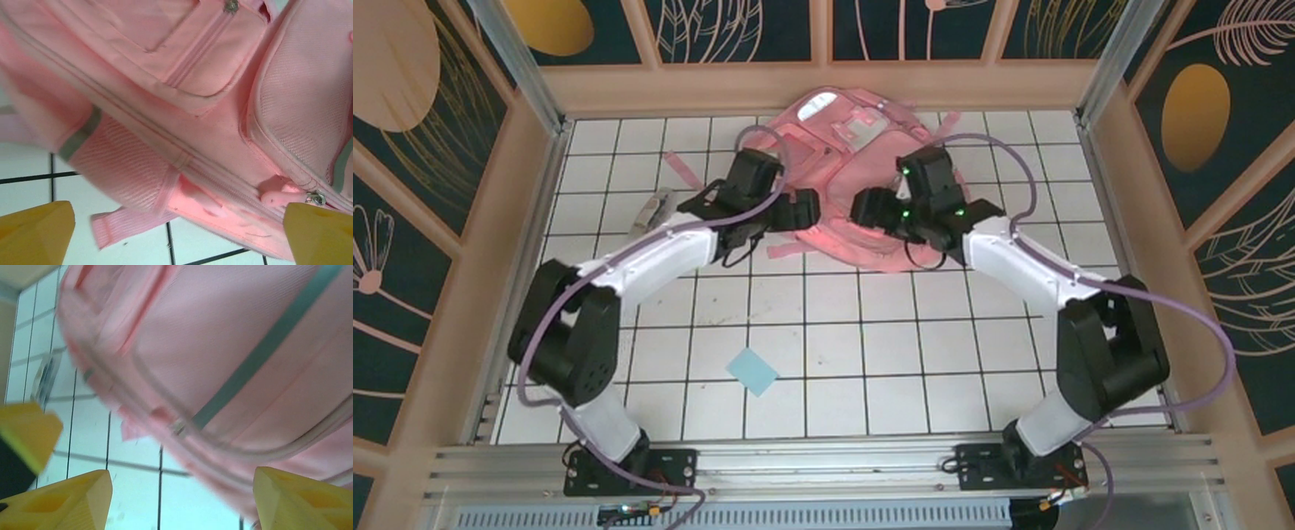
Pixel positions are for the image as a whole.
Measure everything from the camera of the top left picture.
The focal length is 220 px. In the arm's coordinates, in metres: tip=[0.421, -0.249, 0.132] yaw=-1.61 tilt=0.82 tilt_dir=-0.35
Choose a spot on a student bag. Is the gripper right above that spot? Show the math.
Student bag: at (182, 83)
Spot straight below the gripper: (146, 208)
Offset right in the picture ~ 0.011 m
Offset up in the picture ~ 0.079 m
Picture right, in the arm's axes = (cos(yaw), sin(yaw)) = (cos(-1.61), sin(-1.61)) = (-0.039, -0.999)
Picture up, in the arm's axes = (-sin(yaw), cos(yaw)) = (0.999, -0.039)
Move = offset right * picture right + offset up * picture up = 0.011 * (-0.039, -0.999) + 0.079 * (0.999, -0.039) = (0.078, -0.014) m
Goal = tip + move = (0.421, -0.249) + (0.078, -0.014) = (0.499, -0.263) m
Distance to move = sqrt(0.078**2 + (-0.014)**2) = 0.079 m
Lined up (within 0.02 m)? 0.079 >= 0.02, so no
